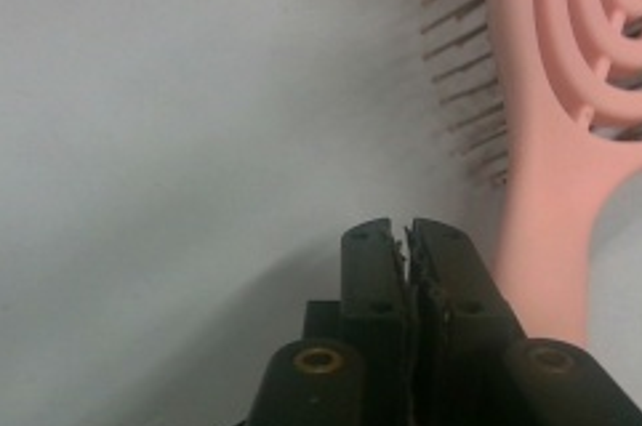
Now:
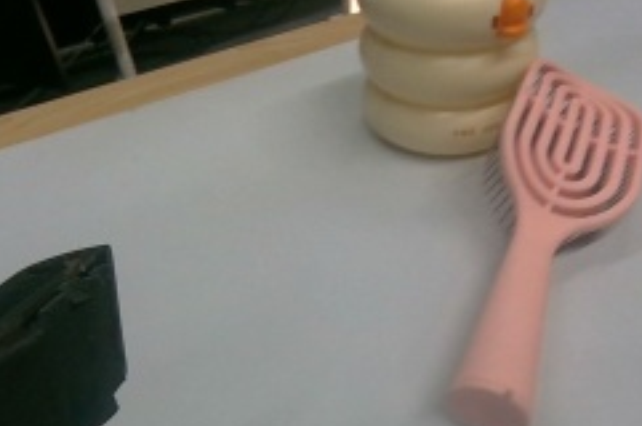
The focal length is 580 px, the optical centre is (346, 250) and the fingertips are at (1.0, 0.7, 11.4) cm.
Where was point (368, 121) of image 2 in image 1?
out of view
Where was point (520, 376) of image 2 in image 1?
out of view
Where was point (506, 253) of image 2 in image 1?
[503, 250]
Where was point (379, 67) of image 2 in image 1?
out of view
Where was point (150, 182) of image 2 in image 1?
out of view
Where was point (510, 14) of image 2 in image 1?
out of view
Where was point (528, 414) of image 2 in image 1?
out of view
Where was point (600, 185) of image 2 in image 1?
out of view
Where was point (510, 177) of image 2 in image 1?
[513, 36]
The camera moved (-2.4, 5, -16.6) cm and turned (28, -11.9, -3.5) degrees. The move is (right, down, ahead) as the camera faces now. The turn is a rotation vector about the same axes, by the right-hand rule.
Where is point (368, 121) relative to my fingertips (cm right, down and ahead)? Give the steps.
Match in image 1: out of view, so can't triangulate
Estimated depth ≈ 35.0 cm
Right of the camera = (x - centre x) · depth / focal length = (368 - 346) · 35.0 / 580 = 1.3 cm
Down from the camera = (y - centre y) · depth / focal length = (121 - 250) · 35.0 / 580 = -7.8 cm
Offset = (right, down, depth) - fingertips = (1.3, -7.8, 35.0) - (1.0, 0.7, 11.4) = (0.3, -8.5, 23.6) cm
Between the fingers? no
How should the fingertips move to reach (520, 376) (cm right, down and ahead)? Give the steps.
Match in image 1: out of view, so can't triangulate
Estimated depth ≈ 19.8 cm
Right of the camera = (x - centre x) · depth / focal length = (520 - 346) · 19.8 / 580 = 5.9 cm
Down from the camera = (y - centre y) · depth / focal length = (376 - 250) · 19.8 / 580 = 4.3 cm
Offset = (right, down, depth) - fingertips = (5.9, 4.3, 19.8) - (1.0, 0.7, 11.4) = (4.9, 3.6, 8.4) cm
Between the fingers? no
